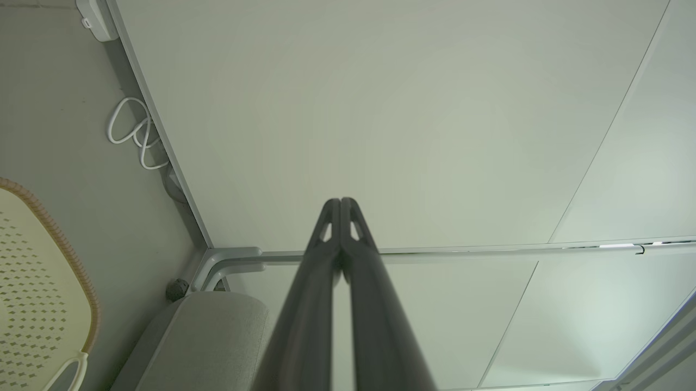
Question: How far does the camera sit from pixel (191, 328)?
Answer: ~60.2 centimeters

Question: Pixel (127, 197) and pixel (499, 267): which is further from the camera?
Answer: pixel (499, 267)

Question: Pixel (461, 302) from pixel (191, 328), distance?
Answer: ~93.3 centimeters

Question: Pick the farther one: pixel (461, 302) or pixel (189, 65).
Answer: pixel (461, 302)

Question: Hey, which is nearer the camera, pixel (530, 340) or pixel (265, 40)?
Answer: pixel (265, 40)

